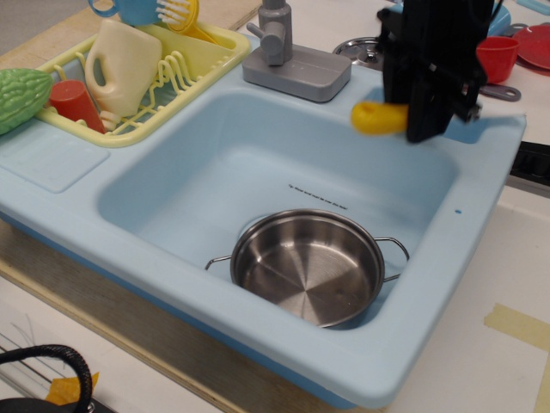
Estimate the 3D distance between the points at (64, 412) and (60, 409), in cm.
0.3
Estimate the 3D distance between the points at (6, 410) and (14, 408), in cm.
0.4
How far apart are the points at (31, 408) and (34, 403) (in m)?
0.003
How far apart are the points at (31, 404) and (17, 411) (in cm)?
0.7
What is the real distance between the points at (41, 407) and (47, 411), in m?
0.004
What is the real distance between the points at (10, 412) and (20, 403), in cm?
0.5
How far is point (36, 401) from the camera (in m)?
0.266
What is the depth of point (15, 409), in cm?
26.3
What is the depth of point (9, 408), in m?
0.264
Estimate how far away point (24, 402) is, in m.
0.266
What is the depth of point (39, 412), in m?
0.262
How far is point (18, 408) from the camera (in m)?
0.264
